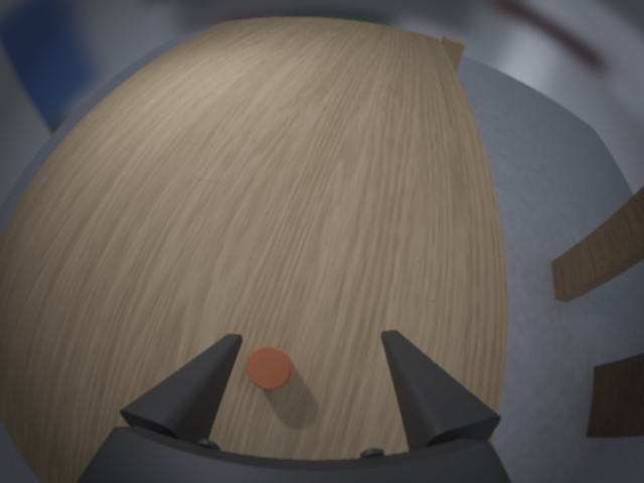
Operator: In this picture, how far from the camera is the cylinder @ 269,368? Answer in a sentence.
Robot: From the viewpoint of this photo, the cylinder @ 269,368 is 145 mm away.
Operator: For the log: distance between pixel 107,102 and the cylinder @ 269,368? Answer in a sentence.
Robot: Measured in 3D, the distance from pixel 107,102 to the cylinder @ 269,368 is 707 mm.
Operator: So which is further, pixel 186,151 or pixel 540,294? Answer in a sentence.
Robot: Between pixel 540,294 and pixel 186,151, the one that lies farther from the camera is pixel 540,294.
Operator: Pixel 107,102 is how far from the camera? Answer in a sentence.
Robot: Seen from the camera, pixel 107,102 lies at a depth of 394 mm.
